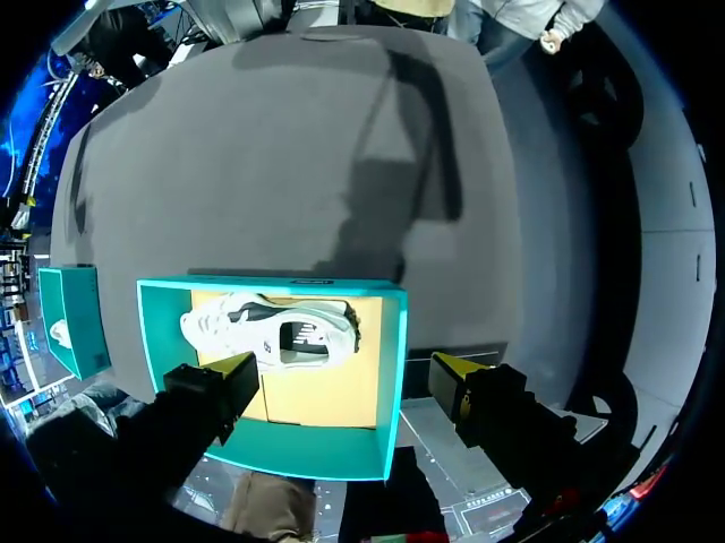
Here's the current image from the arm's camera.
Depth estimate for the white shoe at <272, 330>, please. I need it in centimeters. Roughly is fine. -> 28 cm.
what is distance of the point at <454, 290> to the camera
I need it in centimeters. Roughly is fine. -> 39 cm.
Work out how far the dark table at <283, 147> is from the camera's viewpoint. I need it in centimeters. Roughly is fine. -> 37 cm.
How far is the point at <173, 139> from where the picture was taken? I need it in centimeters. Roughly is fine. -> 36 cm.
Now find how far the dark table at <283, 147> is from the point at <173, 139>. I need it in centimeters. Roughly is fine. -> 29 cm.
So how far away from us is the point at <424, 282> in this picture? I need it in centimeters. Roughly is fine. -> 39 cm.
